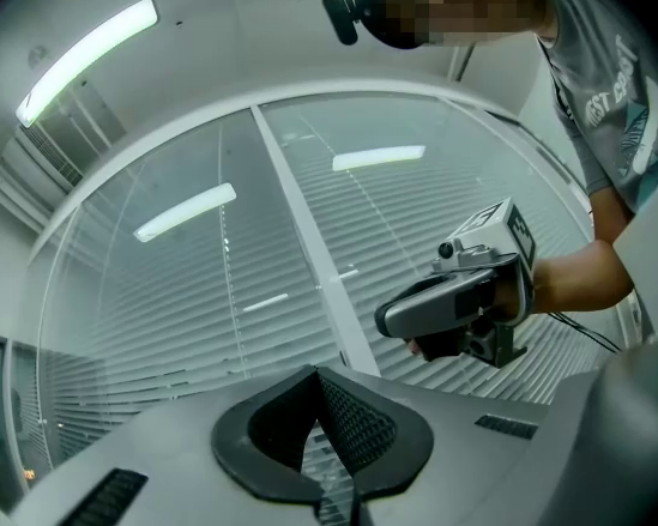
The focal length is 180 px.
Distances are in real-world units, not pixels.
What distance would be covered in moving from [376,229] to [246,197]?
33.6 cm

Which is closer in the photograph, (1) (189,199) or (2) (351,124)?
(1) (189,199)

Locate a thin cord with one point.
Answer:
(227, 286)

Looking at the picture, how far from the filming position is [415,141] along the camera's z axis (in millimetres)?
611

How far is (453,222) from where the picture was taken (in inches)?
16.53

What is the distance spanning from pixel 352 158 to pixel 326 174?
0.118 metres

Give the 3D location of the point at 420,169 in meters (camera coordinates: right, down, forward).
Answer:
(0.288, -0.295, 0.519)

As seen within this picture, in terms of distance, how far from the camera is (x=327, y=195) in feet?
1.443

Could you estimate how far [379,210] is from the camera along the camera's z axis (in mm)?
423

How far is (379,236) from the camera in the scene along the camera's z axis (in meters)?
0.387

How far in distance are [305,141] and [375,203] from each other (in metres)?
0.364

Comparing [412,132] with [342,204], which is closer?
[342,204]

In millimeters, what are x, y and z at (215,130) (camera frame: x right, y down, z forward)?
(-521, -654, 668)

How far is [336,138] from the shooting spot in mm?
589

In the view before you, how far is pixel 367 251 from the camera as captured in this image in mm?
369

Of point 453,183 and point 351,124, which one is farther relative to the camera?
point 351,124

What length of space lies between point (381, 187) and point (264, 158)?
0.360m

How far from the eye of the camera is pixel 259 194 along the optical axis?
1.424ft
